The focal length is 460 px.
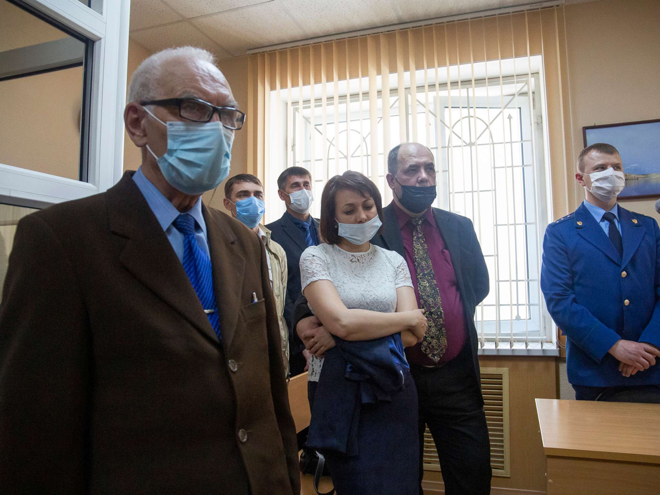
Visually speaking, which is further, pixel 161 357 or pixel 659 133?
pixel 659 133

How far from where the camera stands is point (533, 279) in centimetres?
278

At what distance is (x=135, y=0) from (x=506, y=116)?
2.44 meters

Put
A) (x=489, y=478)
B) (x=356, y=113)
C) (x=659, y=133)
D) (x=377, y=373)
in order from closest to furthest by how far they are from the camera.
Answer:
(x=377, y=373) → (x=489, y=478) → (x=659, y=133) → (x=356, y=113)

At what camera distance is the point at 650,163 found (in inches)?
103

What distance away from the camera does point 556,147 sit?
280cm

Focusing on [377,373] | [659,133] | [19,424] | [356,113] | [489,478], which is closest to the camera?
[19,424]

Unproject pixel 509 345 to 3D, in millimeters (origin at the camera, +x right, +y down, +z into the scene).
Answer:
(1094, 598, 2750)

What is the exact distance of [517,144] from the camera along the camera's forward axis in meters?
2.92

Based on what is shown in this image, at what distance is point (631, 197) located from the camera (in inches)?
104

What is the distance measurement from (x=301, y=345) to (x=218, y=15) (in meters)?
2.28

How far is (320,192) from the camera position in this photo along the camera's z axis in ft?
10.6

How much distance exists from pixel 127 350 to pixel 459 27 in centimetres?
302

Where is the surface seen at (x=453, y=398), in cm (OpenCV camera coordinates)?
(45, 54, 164)

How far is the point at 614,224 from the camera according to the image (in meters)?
1.93

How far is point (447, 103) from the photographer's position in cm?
304

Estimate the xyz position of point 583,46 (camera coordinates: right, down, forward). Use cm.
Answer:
(159, -126, 282)

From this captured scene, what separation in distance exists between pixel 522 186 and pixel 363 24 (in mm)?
1524

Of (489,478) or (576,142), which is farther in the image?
(576,142)

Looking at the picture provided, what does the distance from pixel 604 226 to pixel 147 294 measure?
75.2 inches

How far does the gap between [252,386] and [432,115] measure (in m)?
2.63

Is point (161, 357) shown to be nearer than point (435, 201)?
Yes

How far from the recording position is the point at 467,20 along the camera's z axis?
2971mm
